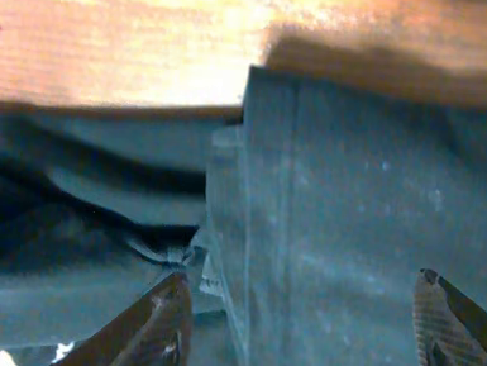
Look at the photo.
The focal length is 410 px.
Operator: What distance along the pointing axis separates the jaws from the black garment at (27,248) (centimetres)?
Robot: 9.2
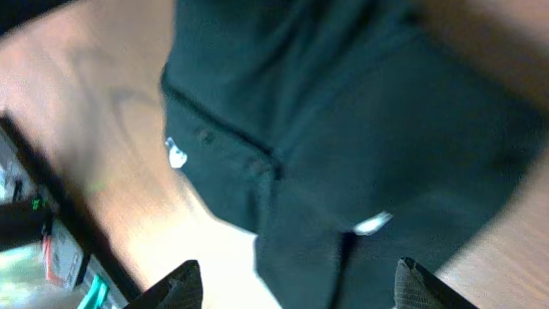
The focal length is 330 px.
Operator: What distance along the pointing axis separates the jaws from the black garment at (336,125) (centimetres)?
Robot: 7.7
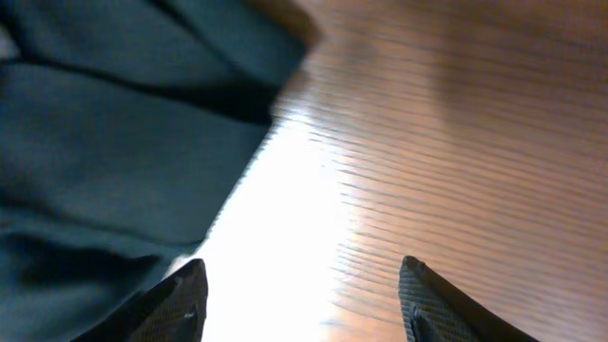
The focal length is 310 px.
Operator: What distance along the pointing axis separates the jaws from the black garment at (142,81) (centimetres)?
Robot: 7.6
